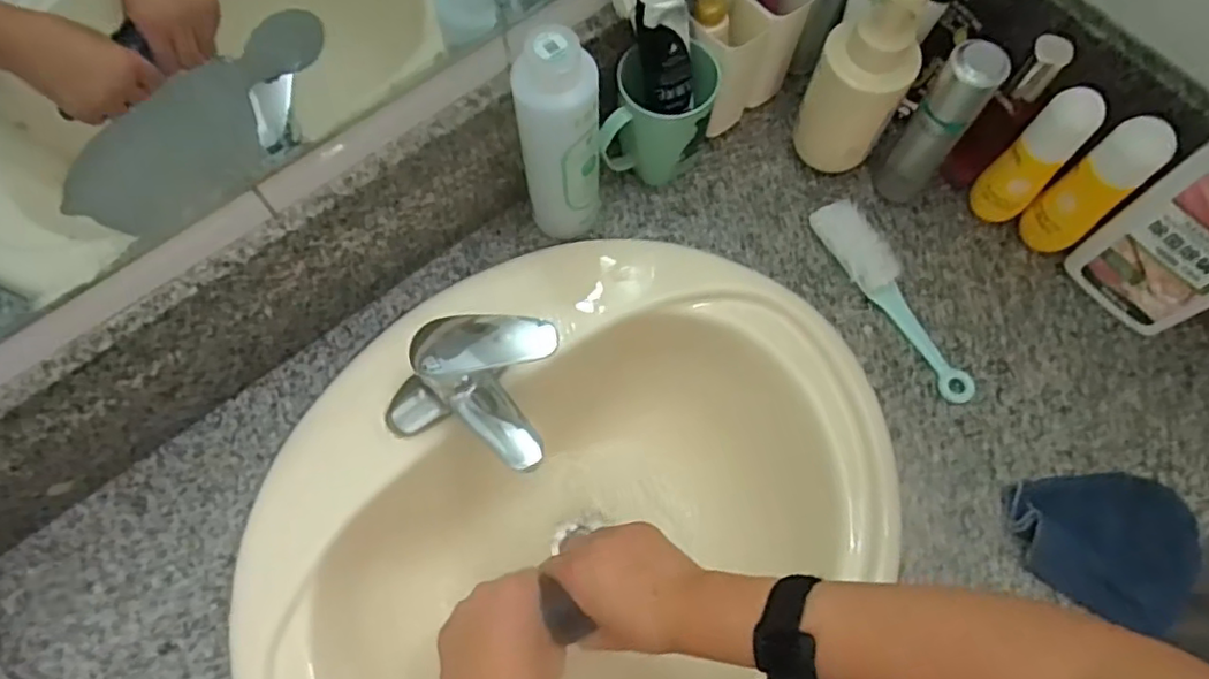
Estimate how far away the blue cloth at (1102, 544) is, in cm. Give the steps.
Edge pixels: (1010, 528), (1198, 528)
Physical size across the view ≈ 14.5 cm
Apparent size = 1198 − 1010 = 188 px
Focal length ≈ 720 px
Distance = focal length × physical size / apparent size = 720 × 14.5 / 188 = 55.5 cm
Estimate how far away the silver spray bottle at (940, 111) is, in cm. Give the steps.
Edge pixels: (995, 43), (879, 195)
Physical size across the view ≈ 15.7 cm
Apparent size = √((995 − 879)² + (195 − 43)²) = 191 px
Distance = focal length × physical size / apparent size = 720 × 15.7 / 191 = 59.2 cm
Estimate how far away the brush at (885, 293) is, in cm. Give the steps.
Edge pixels: (823, 206), (973, 397)
Physical size across the view ≈ 20.6 cm
Apparent size = √((973 − 823)² + (397 − 206)²) = 243 px
Distance = focal length × physical size / apparent size = 720 × 20.6 / 243 = 61.0 cm
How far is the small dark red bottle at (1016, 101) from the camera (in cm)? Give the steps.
Edge pixels: (1064, 37), (952, 185)
Physical size across the view ≈ 15.2 cm
Apparent size = √((1064 − 952)² + (185 − 37)²) = 186 px
Distance = focal length × physical size / apparent size = 720 × 15.2 / 186 = 58.8 cm
